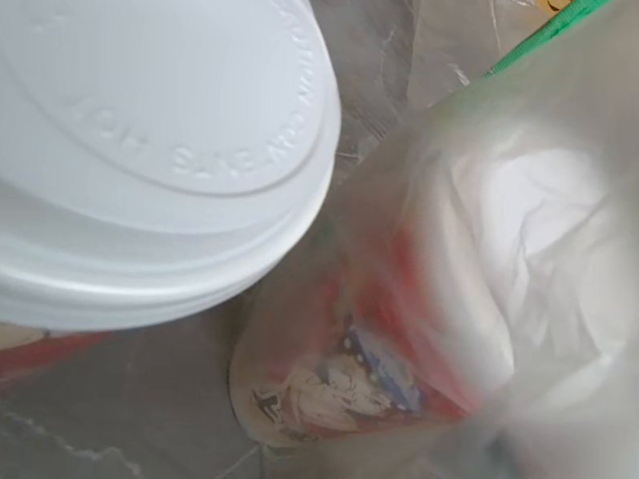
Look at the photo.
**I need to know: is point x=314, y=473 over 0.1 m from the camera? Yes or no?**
yes

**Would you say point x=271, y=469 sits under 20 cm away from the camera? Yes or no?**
no

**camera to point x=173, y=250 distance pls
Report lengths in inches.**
approximately 3.4 in

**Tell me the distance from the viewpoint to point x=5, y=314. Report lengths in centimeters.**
approximately 8.6 cm

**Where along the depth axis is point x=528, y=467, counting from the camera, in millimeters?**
approximately 108 mm

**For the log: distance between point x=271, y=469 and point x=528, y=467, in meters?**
approximately 0.191 m

